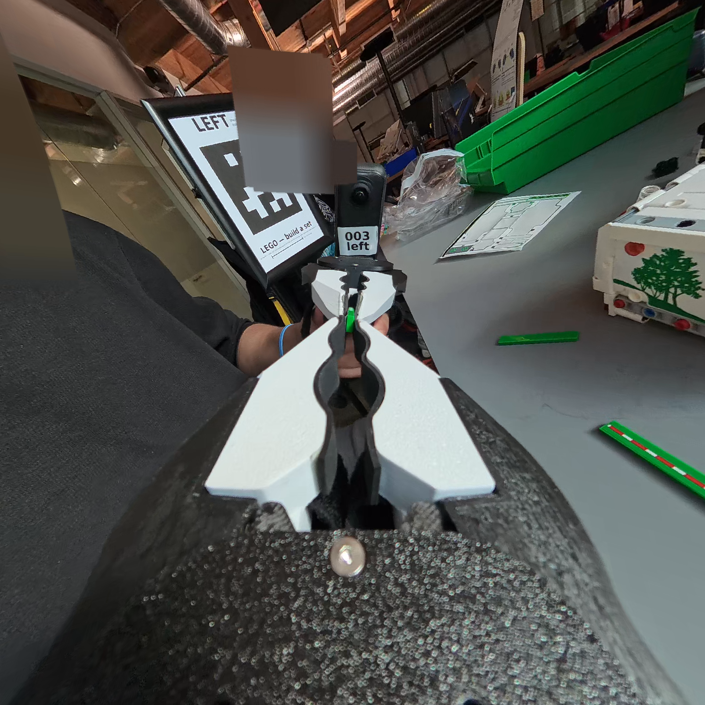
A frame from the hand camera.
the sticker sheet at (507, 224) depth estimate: 39.1 cm
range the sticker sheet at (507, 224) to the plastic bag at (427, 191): 29.5 cm
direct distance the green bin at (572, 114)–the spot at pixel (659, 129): 11.3 cm
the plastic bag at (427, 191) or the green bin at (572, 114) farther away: the plastic bag
